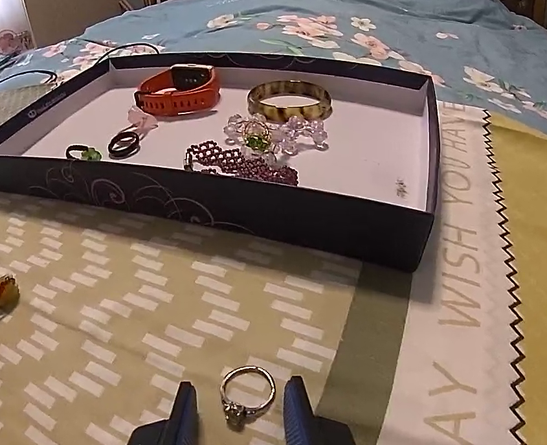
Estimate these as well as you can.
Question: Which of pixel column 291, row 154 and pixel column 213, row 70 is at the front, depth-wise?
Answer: pixel column 291, row 154

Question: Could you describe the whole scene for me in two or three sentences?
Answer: A shallow dark-edged box with a white interior holds several pieces of jewellery and a wristband, resting on a patterned cloth. In front of it, a ring with a small stone sits between two dark gripper fingers. Behind the box is a blue fabric printed with flowers.

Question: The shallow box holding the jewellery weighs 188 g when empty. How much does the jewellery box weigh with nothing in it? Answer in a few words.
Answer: 188 g

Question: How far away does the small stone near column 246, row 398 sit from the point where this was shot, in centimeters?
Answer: 12.3cm

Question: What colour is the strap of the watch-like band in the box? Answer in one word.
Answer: Orange

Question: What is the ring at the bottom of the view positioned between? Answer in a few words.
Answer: The two dark gripper fingers

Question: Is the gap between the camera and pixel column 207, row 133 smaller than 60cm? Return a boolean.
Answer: true

